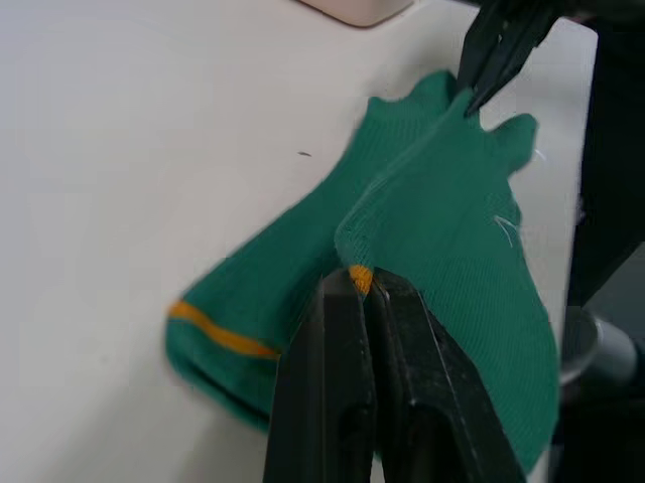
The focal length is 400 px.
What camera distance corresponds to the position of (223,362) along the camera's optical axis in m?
0.133

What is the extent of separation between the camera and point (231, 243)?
0.167 m

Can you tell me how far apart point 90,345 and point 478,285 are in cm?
14.4

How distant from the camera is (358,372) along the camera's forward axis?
60mm

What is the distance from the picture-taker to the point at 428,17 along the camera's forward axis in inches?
16.14

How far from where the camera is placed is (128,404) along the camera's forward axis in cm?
12.3

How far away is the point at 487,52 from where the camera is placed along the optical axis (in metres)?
0.231

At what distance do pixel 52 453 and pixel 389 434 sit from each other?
10.4 centimetres

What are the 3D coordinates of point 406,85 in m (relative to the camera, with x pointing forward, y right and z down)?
(0.299, 0.065, -0.116)

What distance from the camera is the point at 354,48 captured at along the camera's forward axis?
1.055ft

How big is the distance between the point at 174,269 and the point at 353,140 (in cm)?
12.5

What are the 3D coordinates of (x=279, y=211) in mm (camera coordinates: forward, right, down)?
(186, -19, -13)

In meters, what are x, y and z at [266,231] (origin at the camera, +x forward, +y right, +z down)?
(0.172, -0.023, -0.004)

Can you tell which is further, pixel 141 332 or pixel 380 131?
pixel 380 131

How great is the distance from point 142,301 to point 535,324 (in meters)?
0.148

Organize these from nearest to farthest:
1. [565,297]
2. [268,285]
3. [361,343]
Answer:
[361,343]
[268,285]
[565,297]

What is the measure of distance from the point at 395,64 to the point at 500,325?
0.243m

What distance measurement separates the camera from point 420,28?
385 millimetres

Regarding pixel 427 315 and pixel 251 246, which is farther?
pixel 251 246

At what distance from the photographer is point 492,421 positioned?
5.7cm

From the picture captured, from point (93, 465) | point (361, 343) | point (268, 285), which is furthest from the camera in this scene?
point (268, 285)

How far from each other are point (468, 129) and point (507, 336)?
131mm
